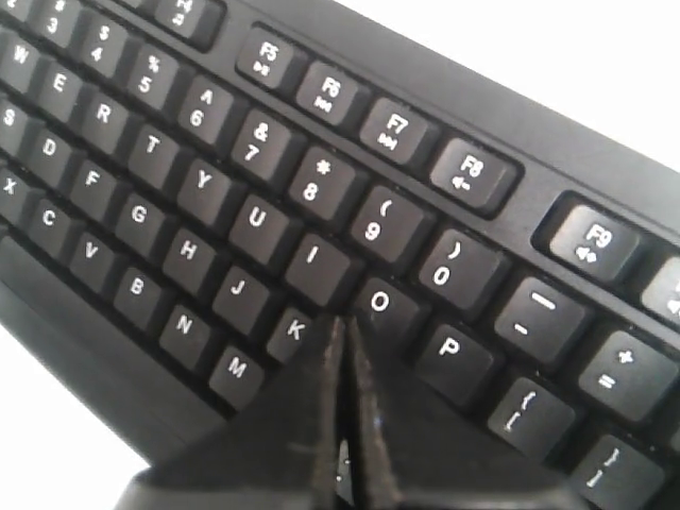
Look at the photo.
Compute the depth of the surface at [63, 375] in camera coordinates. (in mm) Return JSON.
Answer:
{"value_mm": 175}
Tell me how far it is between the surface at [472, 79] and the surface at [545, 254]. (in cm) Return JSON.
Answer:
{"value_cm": 4}
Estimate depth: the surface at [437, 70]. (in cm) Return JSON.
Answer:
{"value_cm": 12}
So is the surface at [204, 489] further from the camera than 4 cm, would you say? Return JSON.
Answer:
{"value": true}
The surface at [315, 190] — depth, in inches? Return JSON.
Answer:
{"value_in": 5}
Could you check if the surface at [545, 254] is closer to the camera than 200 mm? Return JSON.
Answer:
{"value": true}
